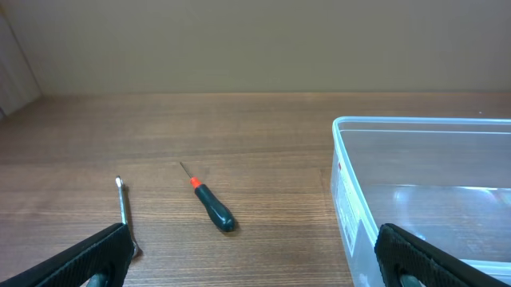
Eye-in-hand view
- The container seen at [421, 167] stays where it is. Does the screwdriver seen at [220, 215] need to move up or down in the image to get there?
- up
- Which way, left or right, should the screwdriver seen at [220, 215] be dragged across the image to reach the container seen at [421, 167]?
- right
